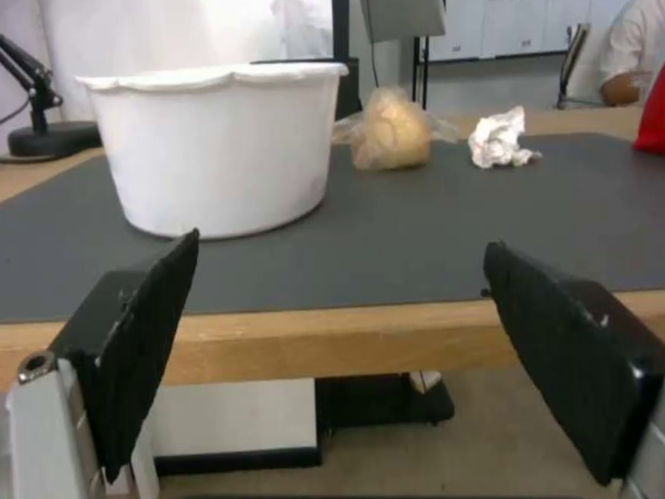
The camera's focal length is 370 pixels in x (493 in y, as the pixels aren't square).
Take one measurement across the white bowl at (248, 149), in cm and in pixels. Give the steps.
True size: about 18.1 cm
Edges: (109, 161), (329, 143)
Size in pixels = sqrt((329 - 109)^2 + (161 - 143)^2) = 221 px
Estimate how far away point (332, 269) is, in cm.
25.5
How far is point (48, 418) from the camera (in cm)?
6.8
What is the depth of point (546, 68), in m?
2.908
